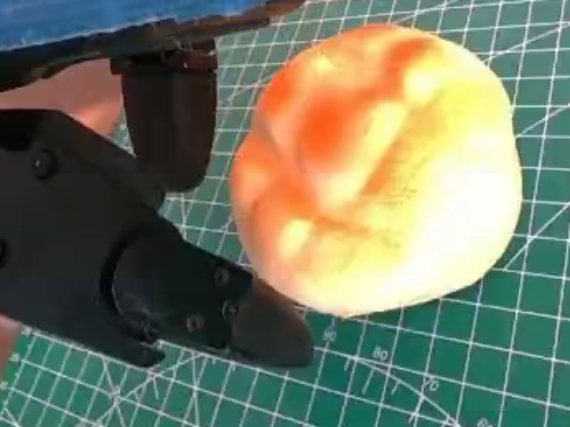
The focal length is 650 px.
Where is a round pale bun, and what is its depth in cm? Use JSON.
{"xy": [378, 187], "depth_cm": 14.8}
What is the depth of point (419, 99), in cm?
15.2
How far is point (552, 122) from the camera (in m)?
0.178
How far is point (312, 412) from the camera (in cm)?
17.0
